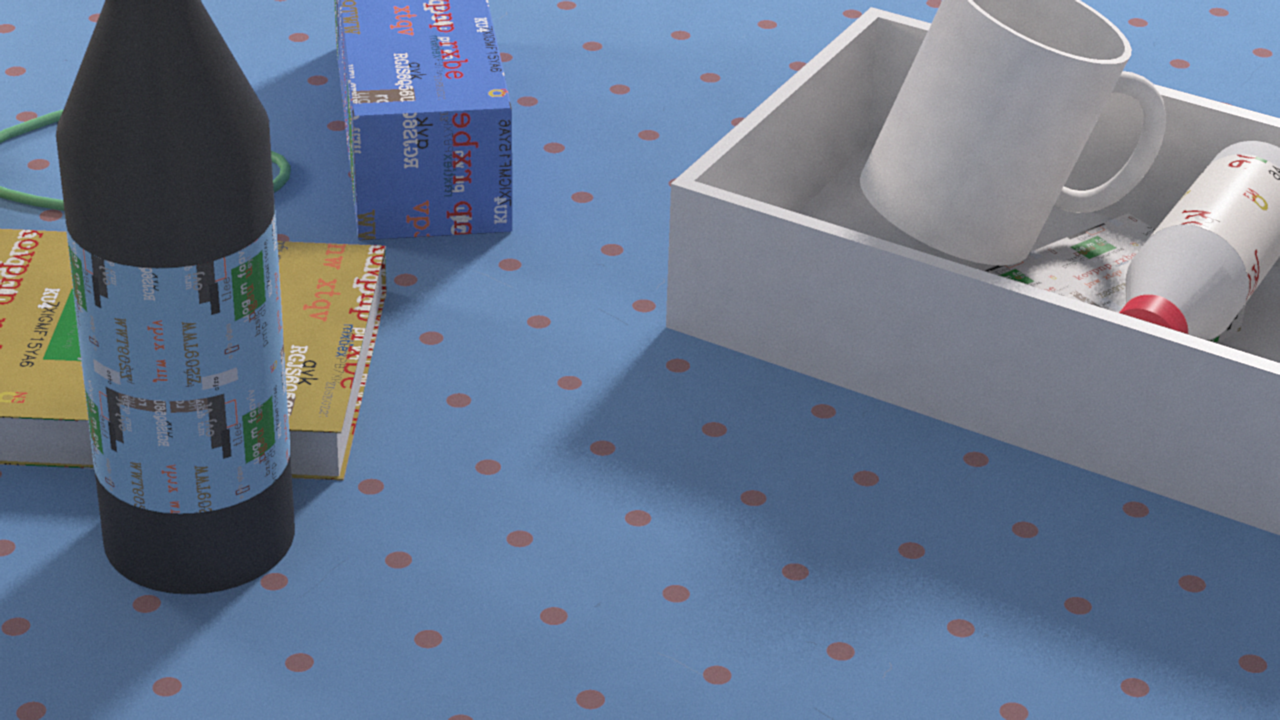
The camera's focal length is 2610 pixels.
[request] quick q: the bottle at (1211, 245) farther from cam than the spot at pixel (207, 29)?
[reply] Yes
[request] Estimate how far from the lens the mug at (1004, 125) is. Use cm. Use a full sentence.
[reply] Along the camera's viewing axis, the mug at (1004, 125) is 112.0cm out.
[request] what's the real distance the spot at pixel (1272, 143) to the bottle at (1211, 245)
Use cm. Use a full sentence.
[reply] The distance from the spot at pixel (1272, 143) to the bottle at (1211, 245) is 11.7cm.
[request] Please estimate how far the spot at pixel (430, 688) lies from the mug at (1004, 125). Use cm. Use a full sentence.
[reply] A straight line from the spot at pixel (430, 688) to the mug at (1004, 125) would be 35.6cm long.
[request] Which of the two, the spot at pixel (430, 688) or the box at (425, 117), is further from the camera? Use a full sentence.
[reply] Of the two, the spot at pixel (430, 688) and the box at (425, 117), the farther is the box at (425, 117).
[request] Based on this photo, what's the distance between the spot at pixel (1147, 273) and the box at (425, 117) (cm)? Use a full sentence.
[reply] A string stretched from the spot at pixel (1147, 273) to the box at (425, 117) would measure 33.6cm.
[request] Distance between the spot at pixel (1085, 267) and the spot at pixel (661, 317) please
Use cm. Use a full sentence.
[reply] The estimated distance from the spot at pixel (661, 317) to the spot at pixel (1085, 267) is 19.2cm.
